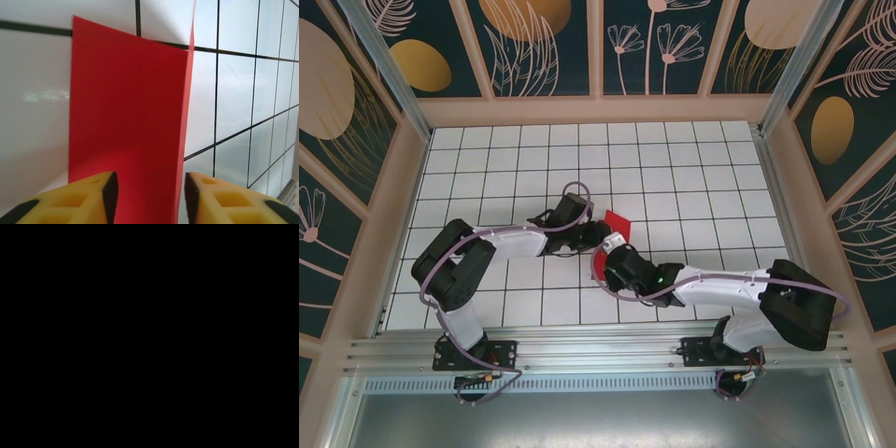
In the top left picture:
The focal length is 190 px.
If the end effector travels 0.03 metres straight along where it's pointed, does it stop short of the white tiles at pixel <32, 93>?
Answer:
No
Does the white tiles at pixel <32, 93> appear on the right-hand side relative to the gripper?
Answer:
No
how about the white tiles at pixel <32, 93>, up or down from the gripper's centerline in the gripper cam?
Answer:
Up
